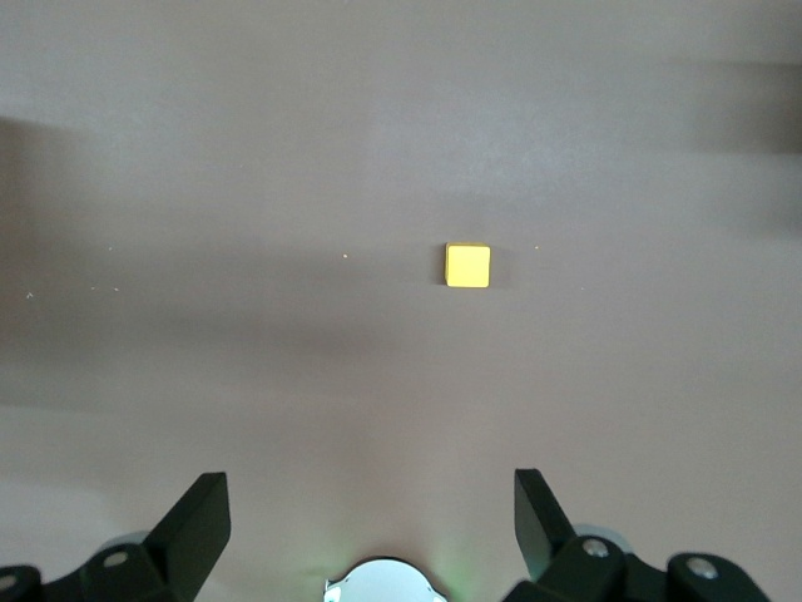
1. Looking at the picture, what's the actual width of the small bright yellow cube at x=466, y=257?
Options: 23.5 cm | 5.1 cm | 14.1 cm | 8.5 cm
5.1 cm
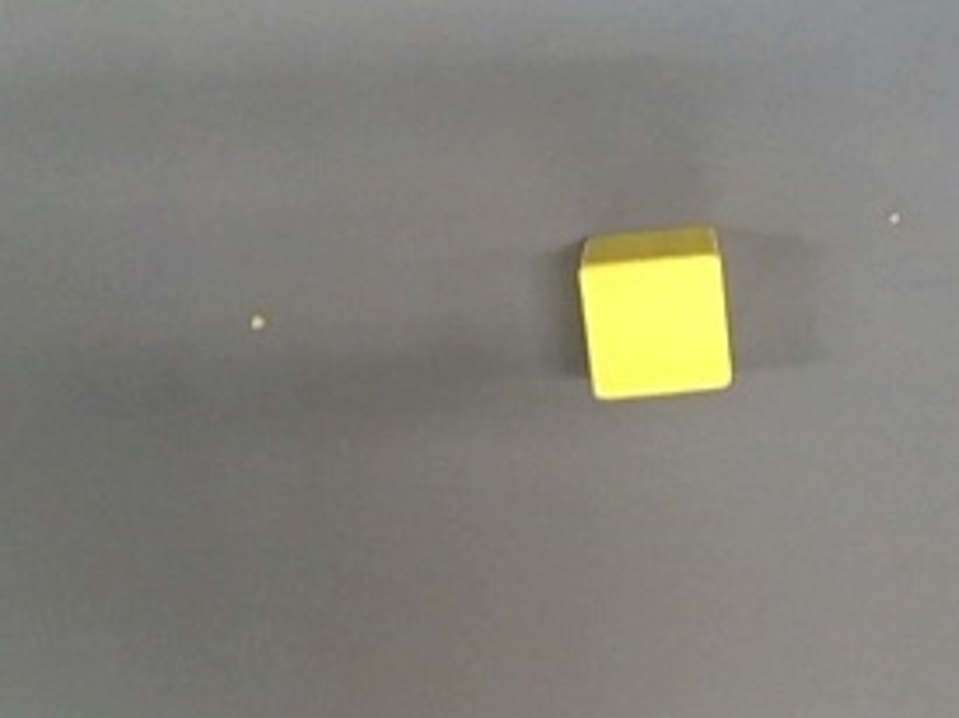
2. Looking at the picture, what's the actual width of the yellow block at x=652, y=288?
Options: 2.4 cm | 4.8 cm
4.8 cm
